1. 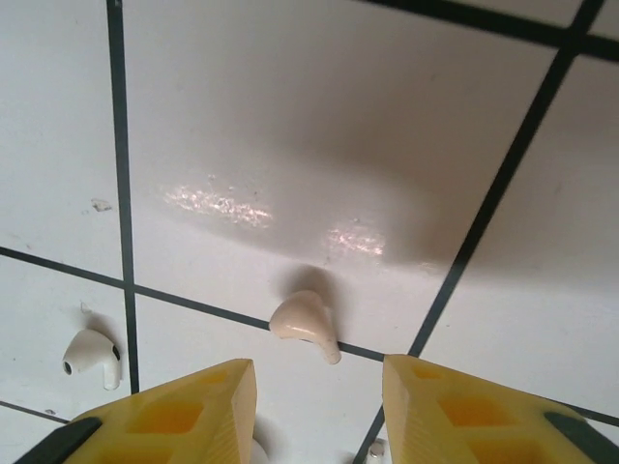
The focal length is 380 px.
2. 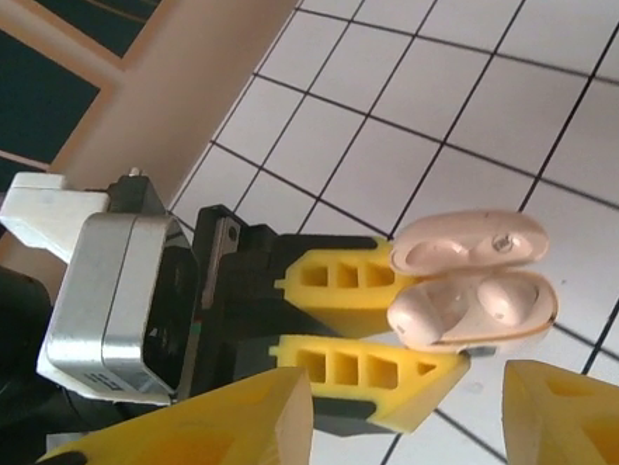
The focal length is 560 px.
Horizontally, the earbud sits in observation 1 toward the left.
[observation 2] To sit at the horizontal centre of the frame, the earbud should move left.
